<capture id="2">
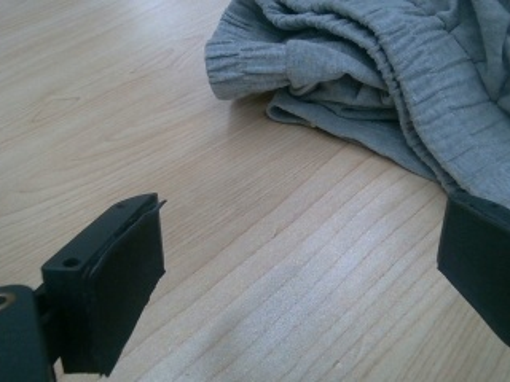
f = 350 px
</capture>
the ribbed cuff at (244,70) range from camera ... 19 centimetres.
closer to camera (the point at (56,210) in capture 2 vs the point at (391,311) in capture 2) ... The point at (391,311) in capture 2.
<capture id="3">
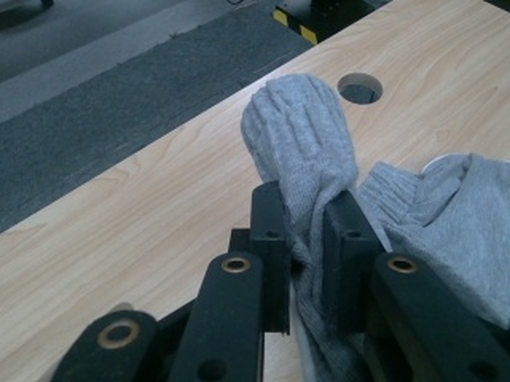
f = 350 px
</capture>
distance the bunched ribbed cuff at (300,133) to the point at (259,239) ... 6 centimetres.
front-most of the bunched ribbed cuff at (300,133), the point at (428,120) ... The bunched ribbed cuff at (300,133).
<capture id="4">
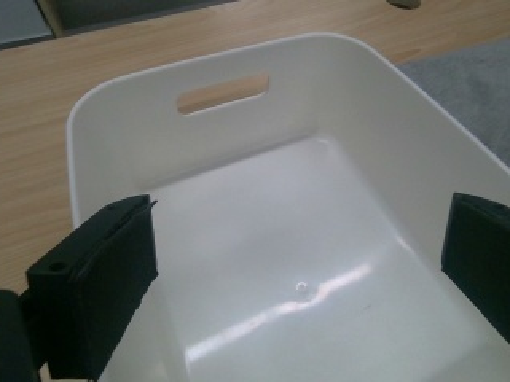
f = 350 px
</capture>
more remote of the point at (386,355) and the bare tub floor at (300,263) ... The bare tub floor at (300,263).
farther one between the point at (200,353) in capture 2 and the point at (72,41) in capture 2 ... The point at (72,41) in capture 2.
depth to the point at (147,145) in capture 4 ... 25 centimetres.
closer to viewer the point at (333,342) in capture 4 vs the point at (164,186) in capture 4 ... The point at (333,342) in capture 4.
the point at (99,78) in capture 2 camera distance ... 24 centimetres.
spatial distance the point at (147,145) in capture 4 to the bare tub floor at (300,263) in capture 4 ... 14 centimetres.
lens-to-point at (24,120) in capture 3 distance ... 119 centimetres.
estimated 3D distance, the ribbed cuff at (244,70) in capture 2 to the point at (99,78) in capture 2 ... 12 centimetres.
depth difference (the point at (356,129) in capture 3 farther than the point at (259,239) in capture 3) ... 27 centimetres.
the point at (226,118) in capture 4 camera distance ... 26 centimetres.
